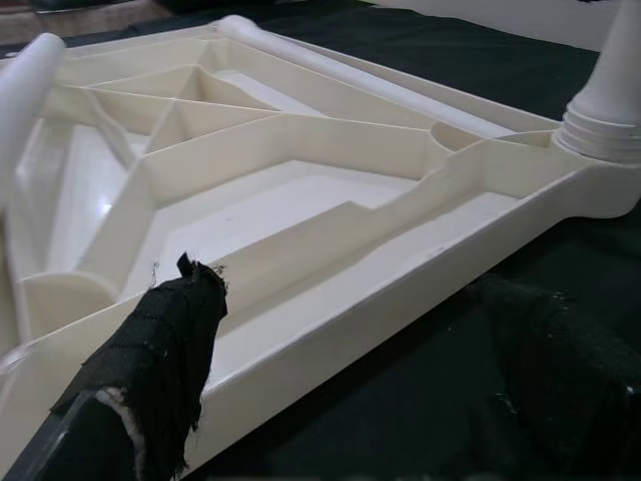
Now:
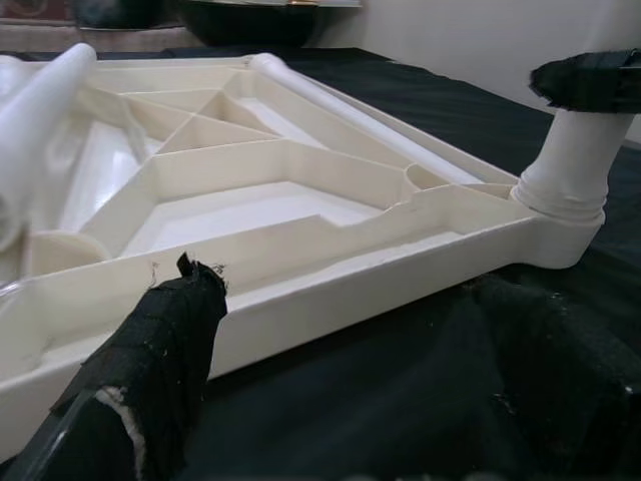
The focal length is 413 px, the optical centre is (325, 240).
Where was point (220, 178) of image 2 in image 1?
[220, 170]
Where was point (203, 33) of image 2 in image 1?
[169, 1]
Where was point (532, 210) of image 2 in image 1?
[585, 158]
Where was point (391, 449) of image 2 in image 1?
out of view
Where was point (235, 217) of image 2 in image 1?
[245, 213]
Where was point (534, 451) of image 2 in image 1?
on the gripper
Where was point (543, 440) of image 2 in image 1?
on the gripper
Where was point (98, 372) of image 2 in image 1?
on the gripper
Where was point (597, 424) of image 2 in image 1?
on the gripper
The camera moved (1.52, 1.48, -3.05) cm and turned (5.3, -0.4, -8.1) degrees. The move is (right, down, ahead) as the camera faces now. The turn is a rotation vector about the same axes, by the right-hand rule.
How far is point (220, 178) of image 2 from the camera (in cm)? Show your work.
Match in image 1: (220, 170)
Lens distortion: small
Corrected for the turn = (220, 170) rotated by (-5.3, 0.4, 8.1) degrees = (232, 195)
Parallax in y = 195 − 178 = 17 px
Pixels from centre = 195 − 240 = -45 px
Depth = (focal length × move down − pixels from centre × move ahead) / parallax = (413 × 1.48 − (-45) × (-3.05)) / 17 = (611.24 − 137.25) / 17 = 473.99 / 17 = 27.9 cm
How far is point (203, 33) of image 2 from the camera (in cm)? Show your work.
Match in image 1: (169, 1)
Lens distortion: small
Corrected for the turn = (169, 1) rotated by (-5.3, 0.4, 8.1) degrees = (211, 32)
Parallax in x = 211 − 203 = 8 px, too small to triangulate
Estimated depth ≈ 87.2 cm
